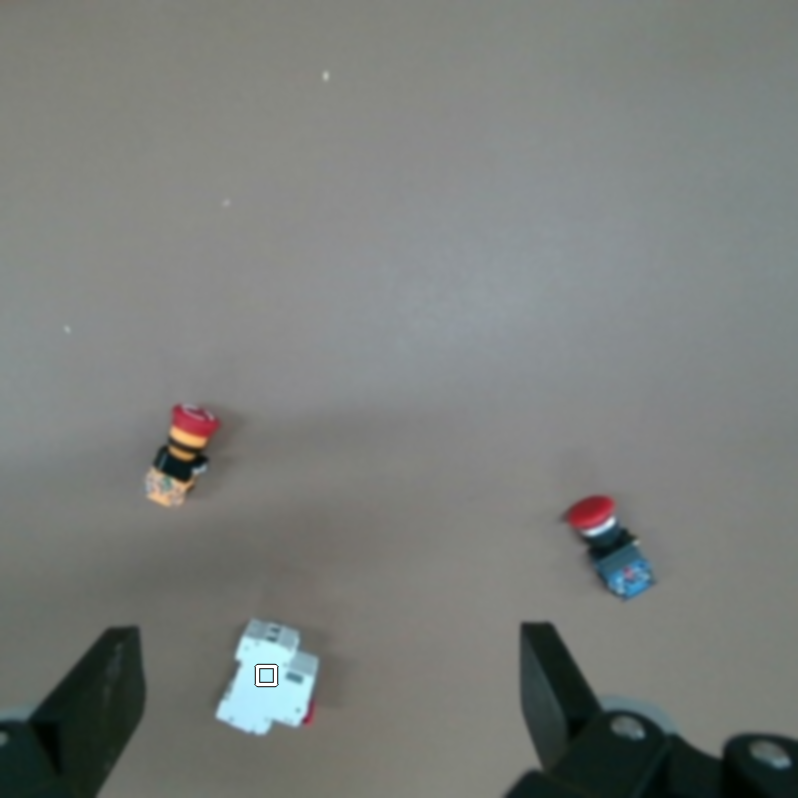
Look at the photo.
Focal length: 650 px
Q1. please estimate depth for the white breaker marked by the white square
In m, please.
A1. 0.509

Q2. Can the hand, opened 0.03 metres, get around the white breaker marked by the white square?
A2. no

